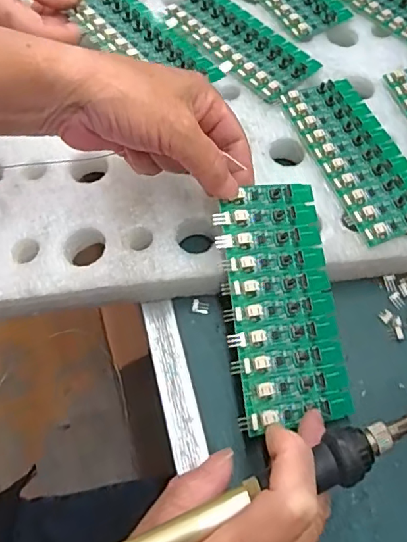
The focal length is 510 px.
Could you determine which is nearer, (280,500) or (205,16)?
(280,500)

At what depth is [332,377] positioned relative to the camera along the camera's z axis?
300 mm

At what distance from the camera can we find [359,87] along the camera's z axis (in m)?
0.379

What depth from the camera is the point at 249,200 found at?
1.014 feet

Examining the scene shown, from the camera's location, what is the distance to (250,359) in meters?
0.290

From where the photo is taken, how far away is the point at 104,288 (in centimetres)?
31.7

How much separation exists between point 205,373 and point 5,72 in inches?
8.08

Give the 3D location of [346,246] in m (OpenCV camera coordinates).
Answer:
(0.092, -0.018, 0.319)

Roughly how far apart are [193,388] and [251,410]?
0.050 meters

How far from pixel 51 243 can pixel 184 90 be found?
13.1 cm

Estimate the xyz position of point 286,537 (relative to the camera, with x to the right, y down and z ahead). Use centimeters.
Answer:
(3.2, 9.6, 20.7)

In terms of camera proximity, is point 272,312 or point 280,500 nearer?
point 280,500

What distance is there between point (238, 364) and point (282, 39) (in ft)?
0.887

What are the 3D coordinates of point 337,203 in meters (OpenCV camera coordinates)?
(0.090, -0.047, 0.330)

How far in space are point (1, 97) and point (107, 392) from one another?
2.850 ft

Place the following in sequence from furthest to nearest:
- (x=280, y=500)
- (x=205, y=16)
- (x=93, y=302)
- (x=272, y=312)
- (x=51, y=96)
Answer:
(x=205, y=16)
(x=93, y=302)
(x=272, y=312)
(x=51, y=96)
(x=280, y=500)

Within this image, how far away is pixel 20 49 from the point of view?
0.769 feet

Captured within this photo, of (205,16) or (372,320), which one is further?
(205,16)

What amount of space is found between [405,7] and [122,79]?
30.7 cm

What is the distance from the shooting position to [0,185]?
0.349 m

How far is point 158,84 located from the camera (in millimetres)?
254

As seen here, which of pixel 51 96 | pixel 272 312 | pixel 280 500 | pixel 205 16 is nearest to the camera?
pixel 280 500

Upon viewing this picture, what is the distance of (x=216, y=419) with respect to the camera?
1.037 feet
